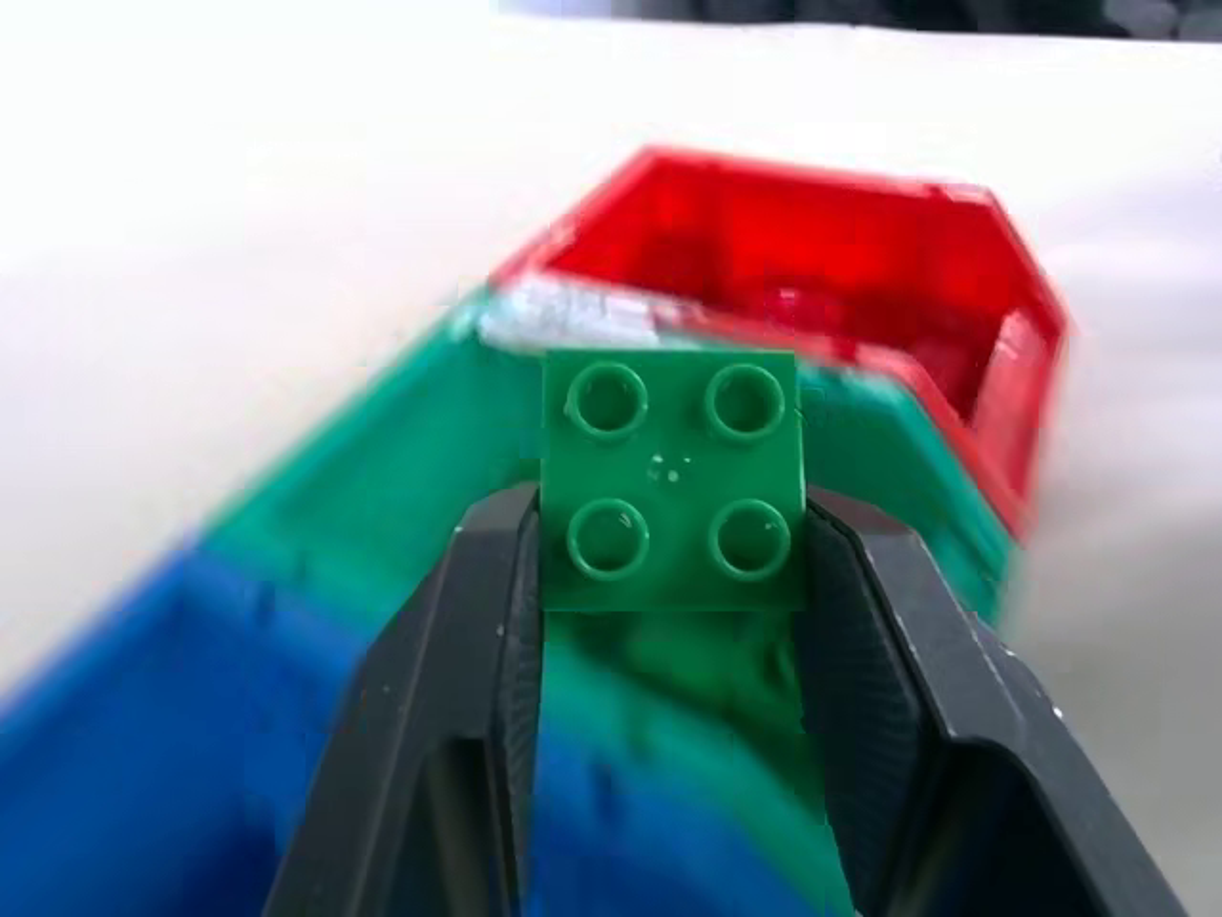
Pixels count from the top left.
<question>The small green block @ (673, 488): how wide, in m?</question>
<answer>0.030 m</answer>
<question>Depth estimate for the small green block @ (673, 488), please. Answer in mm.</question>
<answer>87 mm</answer>
